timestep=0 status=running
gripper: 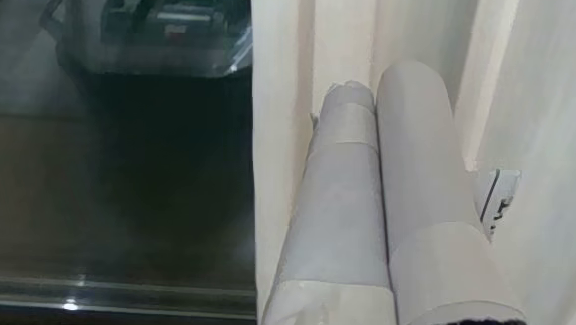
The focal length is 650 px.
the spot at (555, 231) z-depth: 0.738 m
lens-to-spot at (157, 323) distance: 1.061 m
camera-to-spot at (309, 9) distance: 0.413 m
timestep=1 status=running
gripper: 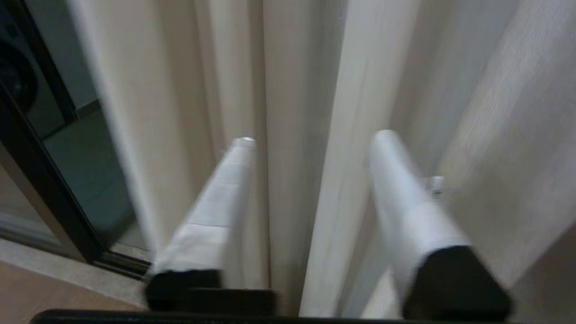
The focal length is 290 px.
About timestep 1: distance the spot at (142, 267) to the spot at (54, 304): 0.308 m
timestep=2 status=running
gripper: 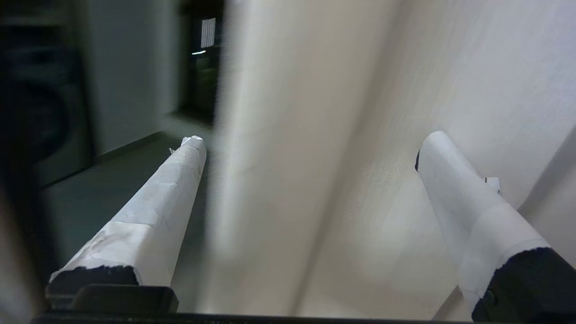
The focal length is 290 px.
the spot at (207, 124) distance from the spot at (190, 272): 1.296 m
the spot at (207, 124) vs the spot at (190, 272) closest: The spot at (190, 272)
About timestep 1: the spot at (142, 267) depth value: 1.195 m
